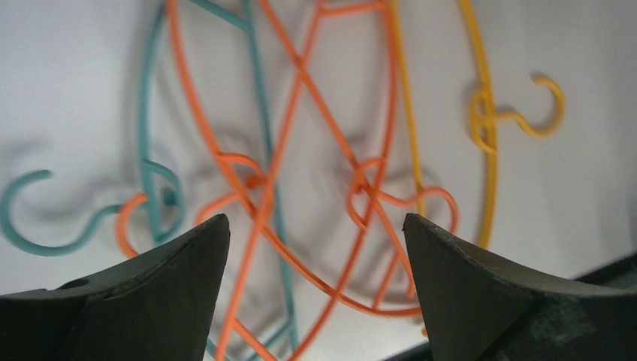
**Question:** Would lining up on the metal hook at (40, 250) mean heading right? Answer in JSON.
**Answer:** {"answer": false}

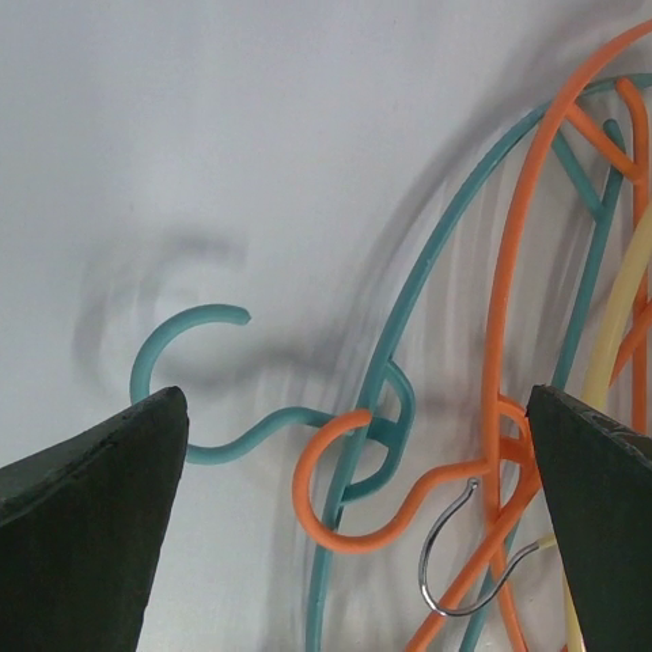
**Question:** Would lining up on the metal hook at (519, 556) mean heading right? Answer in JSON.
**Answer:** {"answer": true}

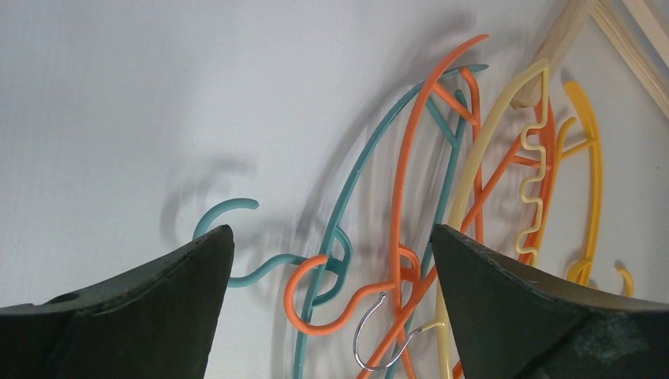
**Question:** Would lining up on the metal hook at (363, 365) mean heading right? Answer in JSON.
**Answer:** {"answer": true}

